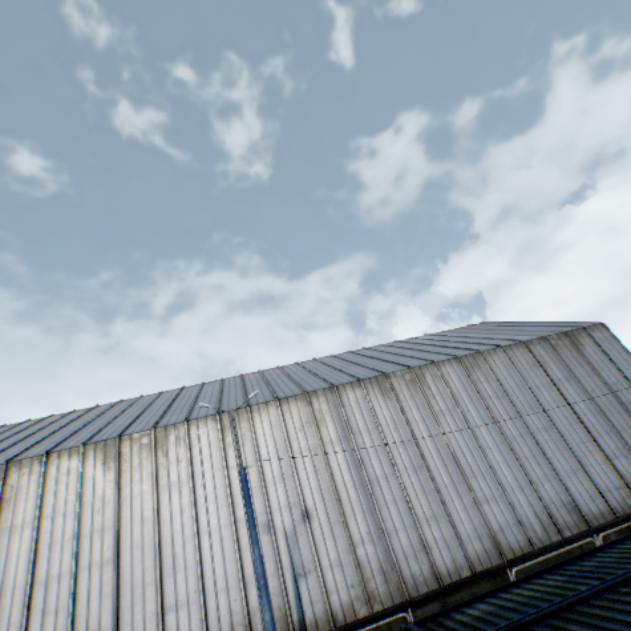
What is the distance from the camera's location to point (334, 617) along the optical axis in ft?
50.5

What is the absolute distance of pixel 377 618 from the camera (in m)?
15.4

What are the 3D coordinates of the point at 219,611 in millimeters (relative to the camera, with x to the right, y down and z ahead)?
(-3398, 10770, 15525)

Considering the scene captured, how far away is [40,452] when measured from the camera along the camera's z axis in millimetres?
19818

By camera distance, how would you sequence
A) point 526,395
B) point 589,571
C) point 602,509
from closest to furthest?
point 589,571, point 602,509, point 526,395

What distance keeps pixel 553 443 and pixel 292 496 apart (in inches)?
502

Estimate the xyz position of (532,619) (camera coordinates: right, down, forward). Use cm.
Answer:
(362, 511, 677)

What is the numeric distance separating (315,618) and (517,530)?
894 centimetres

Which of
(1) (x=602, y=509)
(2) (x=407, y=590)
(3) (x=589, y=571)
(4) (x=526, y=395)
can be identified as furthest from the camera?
(4) (x=526, y=395)

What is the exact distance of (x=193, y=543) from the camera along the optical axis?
1697cm

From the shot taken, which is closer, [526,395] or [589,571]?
[589,571]

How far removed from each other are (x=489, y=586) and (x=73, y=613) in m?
15.3

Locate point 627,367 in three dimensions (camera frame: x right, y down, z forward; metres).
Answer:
(17.79, 3.05, 22.86)

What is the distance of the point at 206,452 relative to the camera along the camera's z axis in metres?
19.4

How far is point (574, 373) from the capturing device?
73.8 feet

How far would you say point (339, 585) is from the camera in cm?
1603

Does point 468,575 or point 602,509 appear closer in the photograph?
point 468,575

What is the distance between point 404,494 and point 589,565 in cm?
979

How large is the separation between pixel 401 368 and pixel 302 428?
6423mm

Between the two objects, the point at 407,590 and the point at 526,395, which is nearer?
the point at 407,590

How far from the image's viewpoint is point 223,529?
17.3 m

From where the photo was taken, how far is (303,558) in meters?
16.6

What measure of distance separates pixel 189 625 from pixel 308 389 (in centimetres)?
1060
